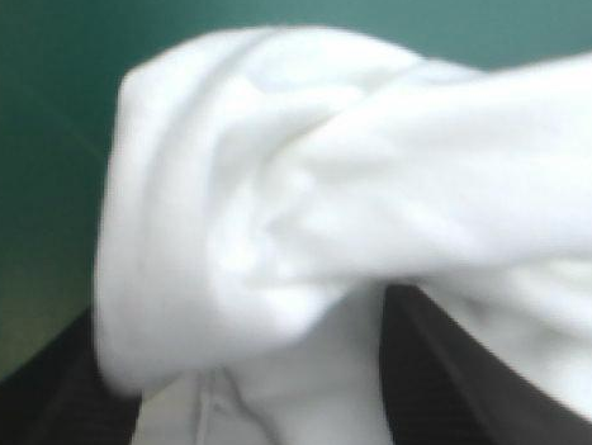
The z-distance from the camera to the spot at (328, 25) is 5 inches.
Of the spot at (567, 12) and the spot at (402, 393), nearest the camera position is the spot at (402, 393).
The camera depth at the spot at (141, 19) is 5 inches.
The distance of the spot at (141, 19) from the spot at (214, 406) is about 3 inches.
